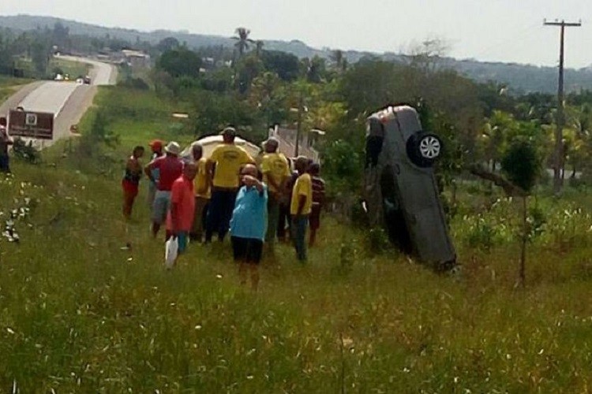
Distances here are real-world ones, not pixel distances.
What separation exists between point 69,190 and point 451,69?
158 feet

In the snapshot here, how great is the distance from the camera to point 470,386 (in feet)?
23.0

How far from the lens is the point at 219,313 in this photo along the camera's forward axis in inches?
306

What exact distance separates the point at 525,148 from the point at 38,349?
31.5 meters

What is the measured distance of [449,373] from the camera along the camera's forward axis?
7199 mm

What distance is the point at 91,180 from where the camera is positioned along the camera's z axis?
79.7 ft

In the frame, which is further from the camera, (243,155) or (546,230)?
(546,230)

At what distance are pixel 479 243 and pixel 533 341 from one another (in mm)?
10142

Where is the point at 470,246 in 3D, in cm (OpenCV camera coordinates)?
(271, 76, 1852)

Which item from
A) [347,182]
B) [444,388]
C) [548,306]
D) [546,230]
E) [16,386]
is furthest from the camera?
[347,182]

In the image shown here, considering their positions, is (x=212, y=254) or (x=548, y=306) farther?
(x=212, y=254)

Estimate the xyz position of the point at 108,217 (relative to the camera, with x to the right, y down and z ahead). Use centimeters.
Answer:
(-260, 28, 1659)

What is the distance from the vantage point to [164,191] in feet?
46.0

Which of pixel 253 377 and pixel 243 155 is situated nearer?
pixel 253 377

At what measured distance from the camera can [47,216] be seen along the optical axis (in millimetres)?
13977

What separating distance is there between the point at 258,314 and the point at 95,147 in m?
44.8

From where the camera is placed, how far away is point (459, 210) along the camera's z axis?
23766mm

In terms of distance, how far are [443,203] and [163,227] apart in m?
5.08

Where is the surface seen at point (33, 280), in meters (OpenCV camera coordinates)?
(-1.71, 0.55, 7.79)

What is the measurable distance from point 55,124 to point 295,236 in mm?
62495

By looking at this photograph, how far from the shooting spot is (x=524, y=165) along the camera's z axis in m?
35.9

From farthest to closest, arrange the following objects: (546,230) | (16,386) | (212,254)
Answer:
(546,230) → (212,254) → (16,386)

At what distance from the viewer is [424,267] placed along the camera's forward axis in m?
14.7
